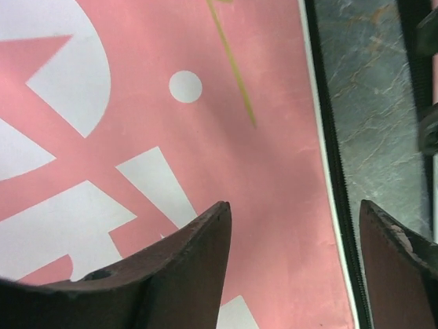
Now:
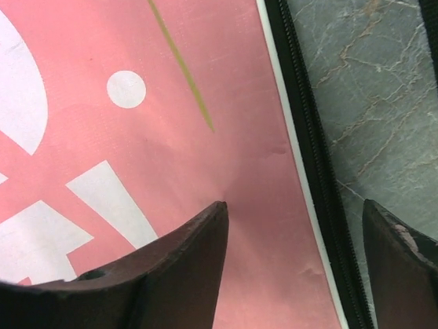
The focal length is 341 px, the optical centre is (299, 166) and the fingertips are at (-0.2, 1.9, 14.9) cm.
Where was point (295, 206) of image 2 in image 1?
[318, 189]
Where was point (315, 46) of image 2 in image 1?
[332, 70]
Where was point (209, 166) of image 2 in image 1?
[248, 156]
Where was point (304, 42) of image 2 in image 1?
[325, 66]
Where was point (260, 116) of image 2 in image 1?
[296, 118]
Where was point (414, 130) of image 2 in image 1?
[397, 138]
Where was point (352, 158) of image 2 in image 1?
[355, 155]
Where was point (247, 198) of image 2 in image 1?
[279, 182]
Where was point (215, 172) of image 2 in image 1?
[253, 161]
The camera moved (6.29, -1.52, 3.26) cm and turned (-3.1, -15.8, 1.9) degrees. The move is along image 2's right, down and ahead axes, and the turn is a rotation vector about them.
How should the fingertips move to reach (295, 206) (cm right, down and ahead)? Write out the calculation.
In image 1: (318, 189)
Lens distortion: small
With the camera's turn undone = (318, 189) rotated by (3.1, 15.8, -1.9) degrees = (417, 169)
Parallax in x = 417 - 295 = 122 px
Pixels from centre = 417 - 299 = 118 px
Depth = (focal length * move right - pixels from centre * move ahead) / parallax = (341 * 6.29 - 118 * 3.26) / 122 = (2144.89 - 384.68) / 122 = 1760.21 / 122 = 14.4 cm
Right of the camera = (x - centre x) * depth / focal length = (295 - 299) * 14.4 / 341 = -0.2 cm
Down from the camera = (y - centre y) * depth / focal length = (206 - 166) * 14.4 / 341 = 1.7 cm
Offset = (right, down, depth) - fingertips = (-0.2, 1.7, 14.4) - (-0.2, 1.9, 14.9) = (0.0, -0.2, -0.5) cm
Between the fingers? yes
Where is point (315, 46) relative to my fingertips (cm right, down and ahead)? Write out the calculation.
In image 1: (332, 70)
Lens distortion: small
With the camera's turn undone = (332, 70) rotated by (3.1, 15.8, -1.9) degrees = (430, 40)
Parallax in x = 430 - 315 = 115 px
Pixels from centre = 430 - 299 = 131 px
Depth = (focal length * move right - pixels from centre * move ahead) / parallax = (341 * 6.29 - 131 * 3.26) / 115 = (2144.89 - 427.06) / 115 = 1717.83 / 115 = 14.9 cm
Right of the camera = (x - centre x) * depth / focal length = (315 - 299) * 14.9 / 341 = 0.7 cm
Down from the camera = (y - centre y) * depth / focal length = (46 - 166) * 14.9 / 341 = -5.2 cm
Offset = (right, down, depth) - fingertips = (0.7, -5.2, 14.9) - (-0.2, 1.9, 14.9) = (0.9, -7.1, 0.0) cm
Between the fingers? no
